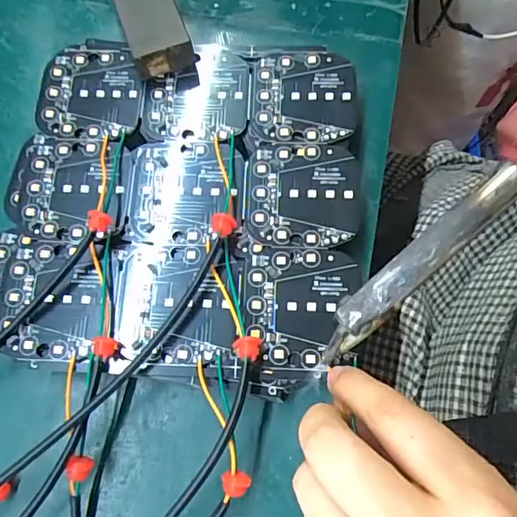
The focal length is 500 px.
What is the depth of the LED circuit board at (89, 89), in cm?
25.5
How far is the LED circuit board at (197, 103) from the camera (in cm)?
25.0
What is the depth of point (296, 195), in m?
0.230
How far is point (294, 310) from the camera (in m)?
0.212
